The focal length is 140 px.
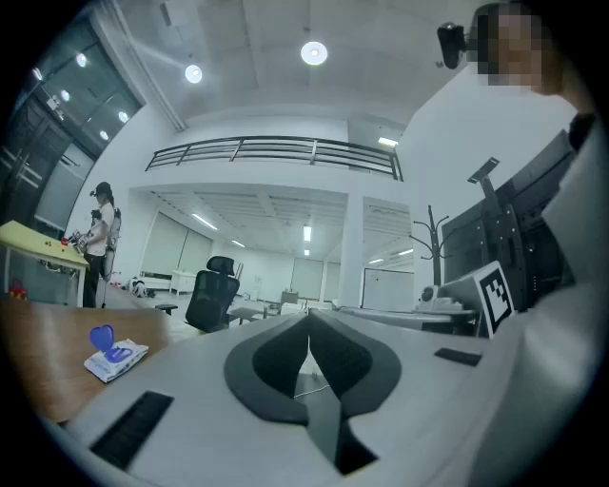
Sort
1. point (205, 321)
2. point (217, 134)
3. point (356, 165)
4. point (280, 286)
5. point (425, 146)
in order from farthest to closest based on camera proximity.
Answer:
point (280, 286) → point (217, 134) → point (356, 165) → point (425, 146) → point (205, 321)

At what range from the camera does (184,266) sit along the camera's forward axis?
4.479 meters

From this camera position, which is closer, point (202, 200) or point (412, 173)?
point (412, 173)

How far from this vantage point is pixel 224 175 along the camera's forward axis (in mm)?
2011

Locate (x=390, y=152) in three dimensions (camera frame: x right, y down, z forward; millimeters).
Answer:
(1666, -1769, 2337)

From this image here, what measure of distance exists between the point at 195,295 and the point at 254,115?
404.9cm

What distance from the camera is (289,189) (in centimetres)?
198.5

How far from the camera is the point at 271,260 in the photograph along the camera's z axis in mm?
6103

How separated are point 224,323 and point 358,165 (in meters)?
2.921

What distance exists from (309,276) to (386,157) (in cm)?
518.7

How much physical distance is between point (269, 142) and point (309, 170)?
1.226m

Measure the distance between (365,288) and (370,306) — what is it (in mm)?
289

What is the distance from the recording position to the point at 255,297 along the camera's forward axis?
18.559 feet

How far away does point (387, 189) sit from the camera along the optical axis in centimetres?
191.8

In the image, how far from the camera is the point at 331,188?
74.88 inches

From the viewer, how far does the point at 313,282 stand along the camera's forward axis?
614.0cm

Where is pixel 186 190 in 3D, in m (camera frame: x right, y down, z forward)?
(-2.543, -1.080, 2.415)

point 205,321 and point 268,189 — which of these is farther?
point 268,189

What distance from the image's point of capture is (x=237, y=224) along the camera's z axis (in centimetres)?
424.0

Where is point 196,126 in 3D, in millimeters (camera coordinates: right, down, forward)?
(-3146, -3320, 2819)

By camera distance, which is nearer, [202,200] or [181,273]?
[202,200]

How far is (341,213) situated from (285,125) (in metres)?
2.361

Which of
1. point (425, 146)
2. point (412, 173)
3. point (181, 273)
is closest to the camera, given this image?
point (425, 146)
